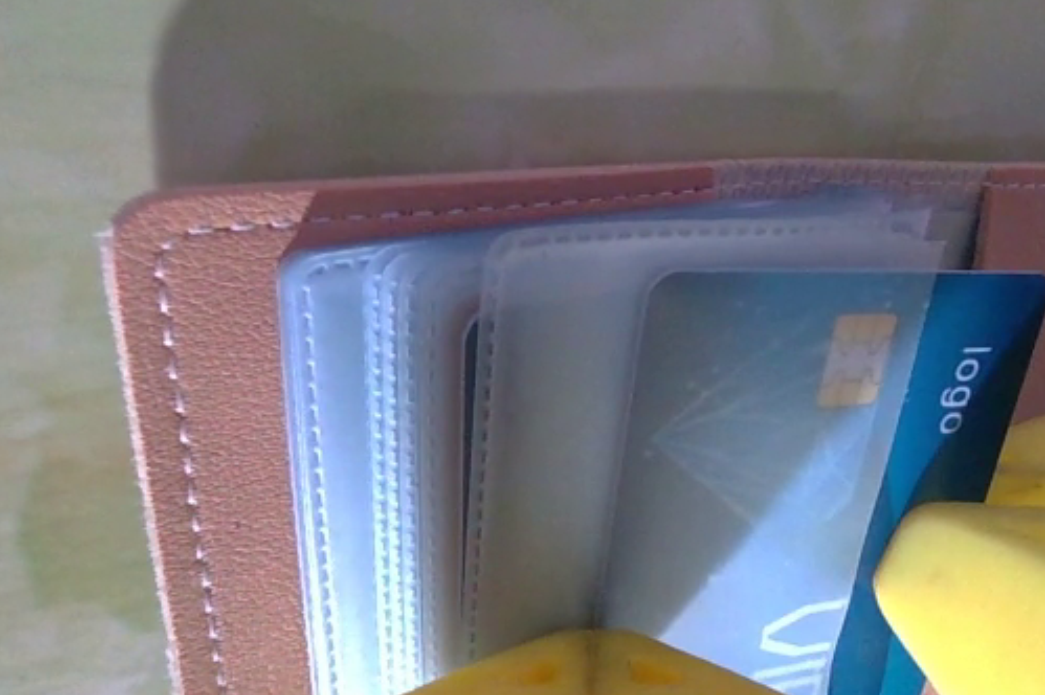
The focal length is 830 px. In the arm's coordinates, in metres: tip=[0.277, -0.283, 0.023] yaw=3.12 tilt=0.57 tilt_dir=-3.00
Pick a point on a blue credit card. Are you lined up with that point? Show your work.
Blue credit card: pixel (784, 440)
Where the gripper would land: (591, 622)
Offset right in the image ≈ 0.022 m
Offset up in the image ≈ 0.020 m
Image right, in the arm's axes = (cos(yaw), sin(yaw)) = (cos(3.12), sin(3.12)) = (-1.000, 0.022)
Image up, in the arm's axes = (-sin(yaw), cos(yaw)) = (-0.022, -1.000)
Move = offset right × image right + offset up × image up = 0.022 × (-1.000, 0.022) + 0.020 × (-0.022, -1.000) = (-0.022, -0.020) m
Goal = tip + move = (0.277, -0.283) + (-0.022, -0.020) = (0.255, -0.303) m
Length of the move = √((-0.022)² + (-0.020)²) = 0.030 m
Lined up (within 0.02 m)? 0.030 ≥ 0.02, so no
